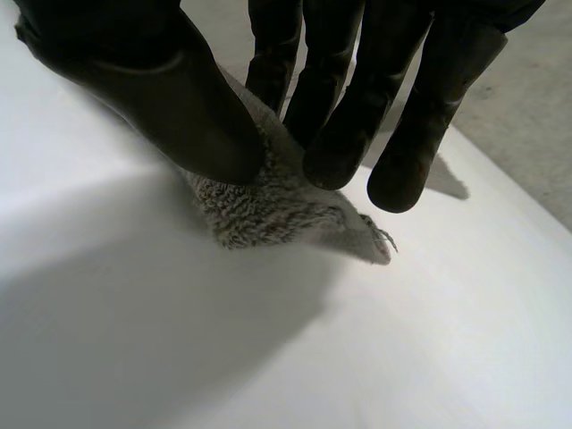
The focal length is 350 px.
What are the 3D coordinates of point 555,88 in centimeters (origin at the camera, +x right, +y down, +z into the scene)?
(41.4, -18.8, 53.0)

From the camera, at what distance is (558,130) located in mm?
539

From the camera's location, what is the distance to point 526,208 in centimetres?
48.8

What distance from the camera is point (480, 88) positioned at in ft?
1.920

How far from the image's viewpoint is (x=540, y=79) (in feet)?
1.763

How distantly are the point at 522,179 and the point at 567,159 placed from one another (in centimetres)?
6.4

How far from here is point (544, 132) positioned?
0.550 m

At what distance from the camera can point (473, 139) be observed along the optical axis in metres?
0.611

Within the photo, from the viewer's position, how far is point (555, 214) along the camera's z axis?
567mm

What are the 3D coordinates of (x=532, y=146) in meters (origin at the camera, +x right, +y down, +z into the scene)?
(0.403, -0.106, 0.564)

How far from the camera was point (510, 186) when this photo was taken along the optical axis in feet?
1.755

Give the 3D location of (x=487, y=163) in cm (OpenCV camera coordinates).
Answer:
(32.8, -7.8, 56.1)

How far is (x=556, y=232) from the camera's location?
0.490 metres
